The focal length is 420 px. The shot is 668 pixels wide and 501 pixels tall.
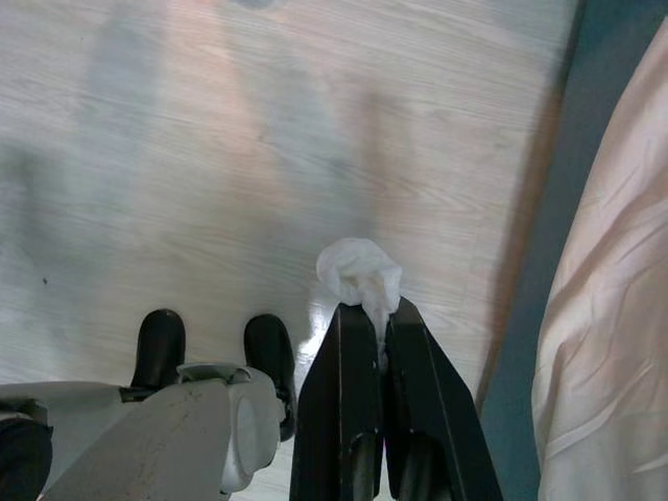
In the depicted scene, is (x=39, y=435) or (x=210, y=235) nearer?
(x=39, y=435)

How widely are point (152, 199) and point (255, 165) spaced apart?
0.174 metres

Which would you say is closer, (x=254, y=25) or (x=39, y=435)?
(x=39, y=435)

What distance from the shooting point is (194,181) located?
27.06 inches

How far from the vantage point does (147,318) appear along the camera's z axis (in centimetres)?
66.9

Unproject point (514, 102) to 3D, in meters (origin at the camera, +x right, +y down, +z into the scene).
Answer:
(0.290, -0.232, 0.683)

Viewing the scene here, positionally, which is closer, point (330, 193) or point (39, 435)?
point (39, 435)

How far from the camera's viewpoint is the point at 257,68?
26.15 inches

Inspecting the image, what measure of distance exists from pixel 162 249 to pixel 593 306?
1.967 feet

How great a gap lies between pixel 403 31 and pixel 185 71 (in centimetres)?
35.2

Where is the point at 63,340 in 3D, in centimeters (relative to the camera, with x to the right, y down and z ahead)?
(-43.4, 15.2, 66.8)

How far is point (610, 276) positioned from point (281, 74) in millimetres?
530

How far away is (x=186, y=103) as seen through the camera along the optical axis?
2.175 feet

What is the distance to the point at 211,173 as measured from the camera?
2.263 ft

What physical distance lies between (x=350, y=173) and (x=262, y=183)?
14.6 cm

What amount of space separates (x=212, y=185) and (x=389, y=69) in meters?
0.342

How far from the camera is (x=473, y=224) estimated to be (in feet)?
2.285

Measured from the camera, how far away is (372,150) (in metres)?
0.677

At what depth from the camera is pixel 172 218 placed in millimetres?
684

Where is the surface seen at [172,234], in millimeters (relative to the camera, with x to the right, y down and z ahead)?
(-264, -18, 683)

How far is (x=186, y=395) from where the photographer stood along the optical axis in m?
0.290
